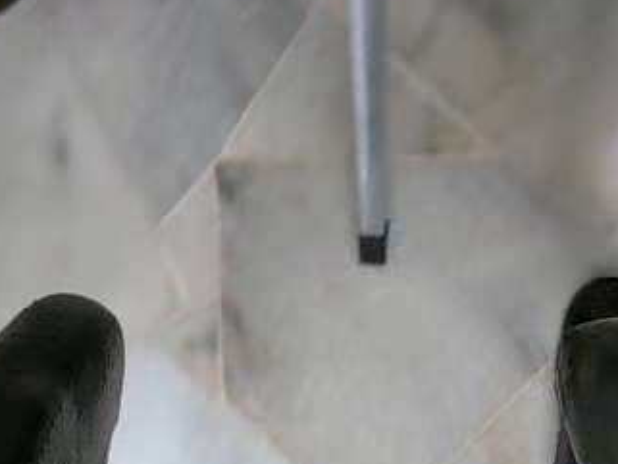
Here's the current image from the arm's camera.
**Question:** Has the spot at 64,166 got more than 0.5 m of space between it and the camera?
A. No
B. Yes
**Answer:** B

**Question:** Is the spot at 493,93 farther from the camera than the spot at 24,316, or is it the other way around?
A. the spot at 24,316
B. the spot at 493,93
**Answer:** B

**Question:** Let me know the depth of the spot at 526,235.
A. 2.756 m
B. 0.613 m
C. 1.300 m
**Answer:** B

